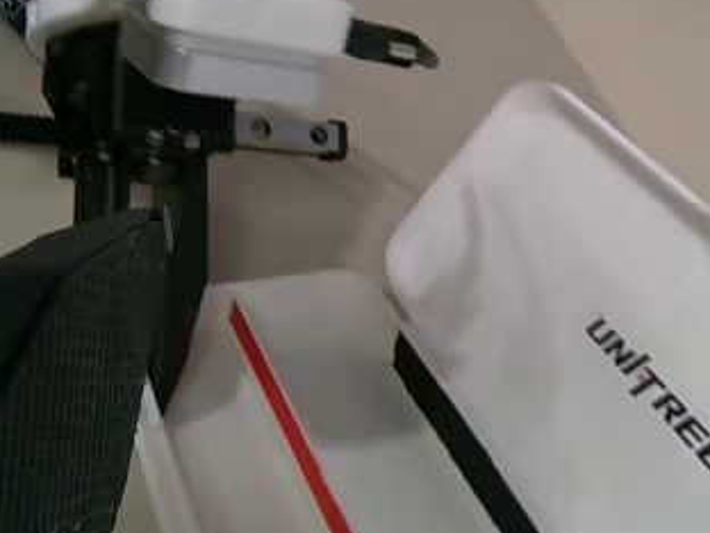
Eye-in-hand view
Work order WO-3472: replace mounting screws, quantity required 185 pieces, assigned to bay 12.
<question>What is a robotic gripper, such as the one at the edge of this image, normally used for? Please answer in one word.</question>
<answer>Grasping</answer>
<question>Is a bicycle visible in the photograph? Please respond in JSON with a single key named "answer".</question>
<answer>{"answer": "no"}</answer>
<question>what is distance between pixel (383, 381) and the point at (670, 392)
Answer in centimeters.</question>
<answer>10.3 cm.</answer>
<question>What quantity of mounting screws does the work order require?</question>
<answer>The work order requires 185 pieces.</answer>
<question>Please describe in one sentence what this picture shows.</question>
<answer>The picture shows black and white mechanical parts beside white, box-like objects, one of which bears dark lettering and another of which has a red stripe.</answer>
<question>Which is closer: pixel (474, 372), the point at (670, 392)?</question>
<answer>The point at (670, 392).</answer>
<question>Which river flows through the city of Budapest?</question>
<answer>The Danube flows through Budapest.</answer>
